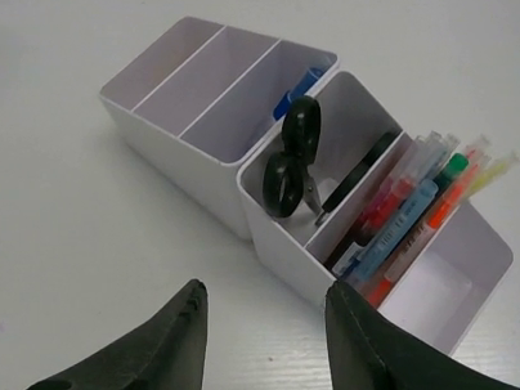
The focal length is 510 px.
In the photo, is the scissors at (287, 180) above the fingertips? Yes
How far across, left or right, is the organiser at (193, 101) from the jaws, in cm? Left by 5.3 cm
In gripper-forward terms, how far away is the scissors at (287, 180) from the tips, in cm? Approx. 10.0 cm
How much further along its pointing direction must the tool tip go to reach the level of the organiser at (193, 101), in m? Approx. 0.222 m
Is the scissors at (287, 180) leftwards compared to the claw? No
